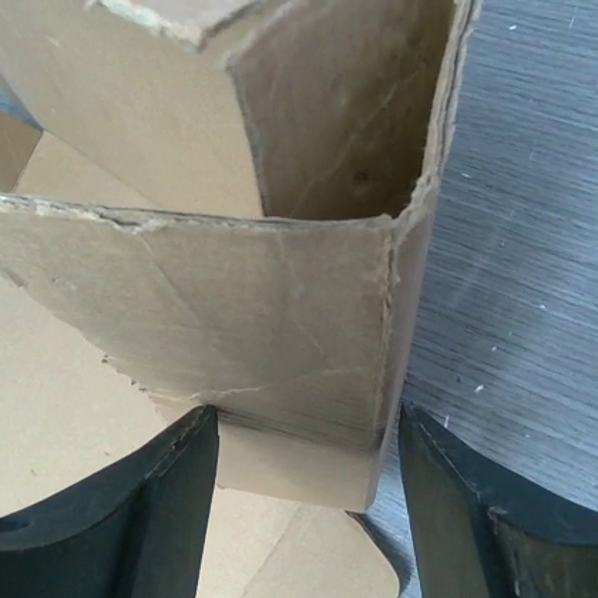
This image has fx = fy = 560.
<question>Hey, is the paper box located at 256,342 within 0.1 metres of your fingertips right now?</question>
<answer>yes</answer>
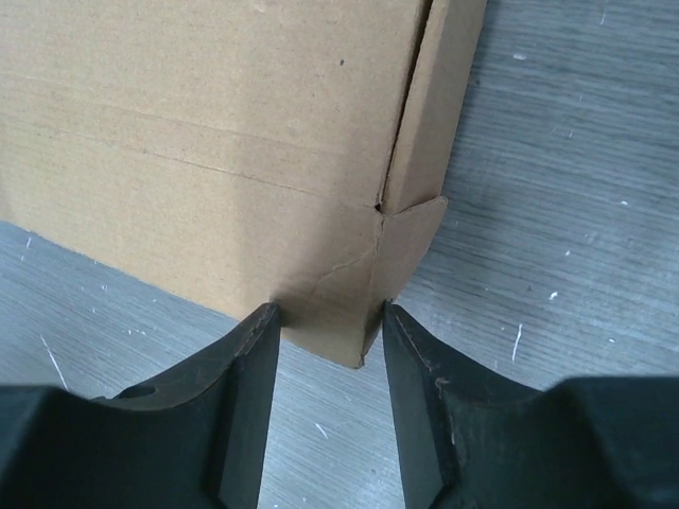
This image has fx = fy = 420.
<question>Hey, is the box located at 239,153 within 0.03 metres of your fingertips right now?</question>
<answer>no</answer>
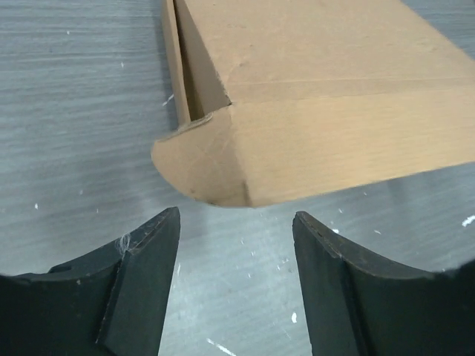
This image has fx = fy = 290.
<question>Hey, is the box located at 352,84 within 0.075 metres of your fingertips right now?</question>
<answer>no</answer>
